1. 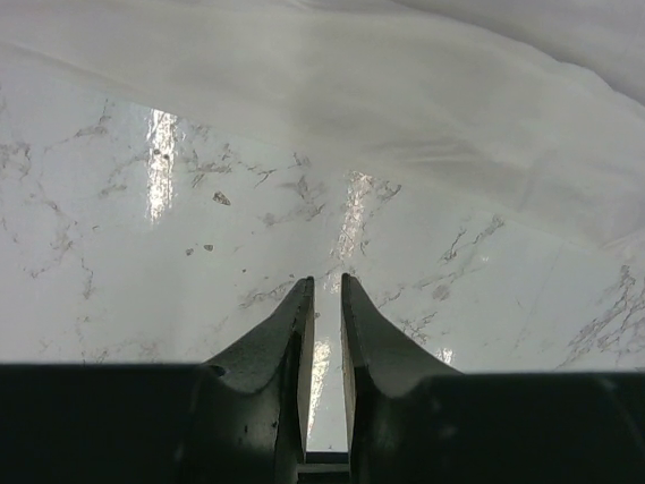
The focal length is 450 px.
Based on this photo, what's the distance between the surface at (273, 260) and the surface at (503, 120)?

Somewhere around 16.6 cm.

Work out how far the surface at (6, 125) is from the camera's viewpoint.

It's about 23.0 cm away.

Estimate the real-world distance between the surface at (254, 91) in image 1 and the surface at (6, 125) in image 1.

Around 13.0 cm, point to point.

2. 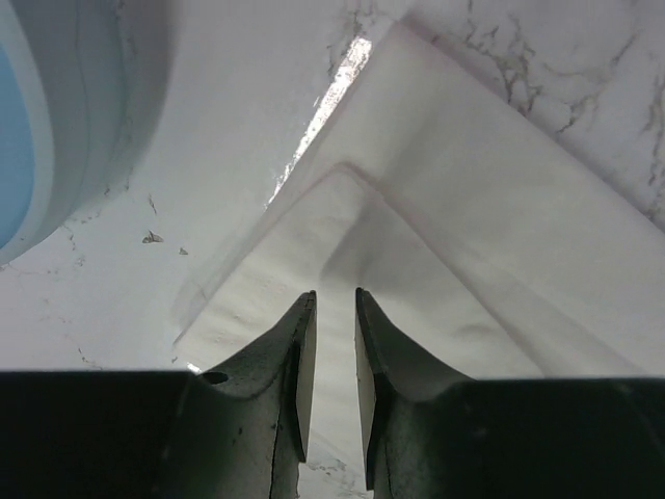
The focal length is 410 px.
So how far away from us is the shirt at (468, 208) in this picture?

It's 14.1 cm away.

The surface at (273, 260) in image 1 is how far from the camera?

Roughly 28.7 cm.

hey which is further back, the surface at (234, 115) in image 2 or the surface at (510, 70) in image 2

That would be the surface at (234, 115) in image 2.

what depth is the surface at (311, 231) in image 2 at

Roughly 16.0 cm.

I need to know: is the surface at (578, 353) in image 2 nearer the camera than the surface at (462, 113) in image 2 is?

No

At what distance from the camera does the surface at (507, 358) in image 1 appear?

Roughly 35.6 cm.

